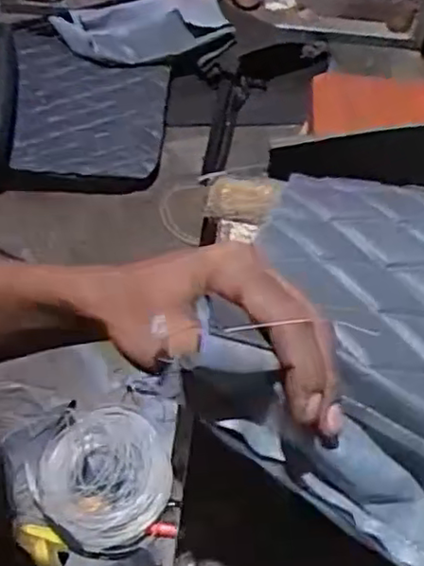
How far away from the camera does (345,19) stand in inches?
67.70

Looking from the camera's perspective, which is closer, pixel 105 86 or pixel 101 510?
pixel 101 510

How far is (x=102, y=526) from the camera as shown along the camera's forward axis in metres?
1.067

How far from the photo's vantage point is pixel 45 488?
108.4 centimetres

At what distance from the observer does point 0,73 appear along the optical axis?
4.794 ft

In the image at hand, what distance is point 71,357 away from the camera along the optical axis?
4.009 ft

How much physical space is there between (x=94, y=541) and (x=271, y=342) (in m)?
0.886

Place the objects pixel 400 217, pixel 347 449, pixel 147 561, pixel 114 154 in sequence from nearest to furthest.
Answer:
pixel 347 449
pixel 400 217
pixel 147 561
pixel 114 154

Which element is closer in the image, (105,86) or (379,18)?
(105,86)

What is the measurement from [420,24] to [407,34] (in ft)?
0.141

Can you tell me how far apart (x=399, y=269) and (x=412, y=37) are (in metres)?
1.417

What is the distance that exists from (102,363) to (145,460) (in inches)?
7.69

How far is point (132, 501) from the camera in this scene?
109.7cm

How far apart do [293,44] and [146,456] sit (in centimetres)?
103.1

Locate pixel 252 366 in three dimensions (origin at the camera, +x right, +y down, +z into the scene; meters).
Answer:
(0.017, 0.036, 0.280)

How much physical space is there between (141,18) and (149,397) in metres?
0.881

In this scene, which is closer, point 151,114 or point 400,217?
point 400,217

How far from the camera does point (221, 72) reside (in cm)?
150.7

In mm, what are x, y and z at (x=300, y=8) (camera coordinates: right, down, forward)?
(238, -738, 1686)

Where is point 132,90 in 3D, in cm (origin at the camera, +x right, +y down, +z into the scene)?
(-18.5, -44.6, 148.1)

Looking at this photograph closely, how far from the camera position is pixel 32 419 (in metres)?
1.108

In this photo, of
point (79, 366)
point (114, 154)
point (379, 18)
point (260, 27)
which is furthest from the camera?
point (379, 18)

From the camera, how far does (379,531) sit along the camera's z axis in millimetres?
321
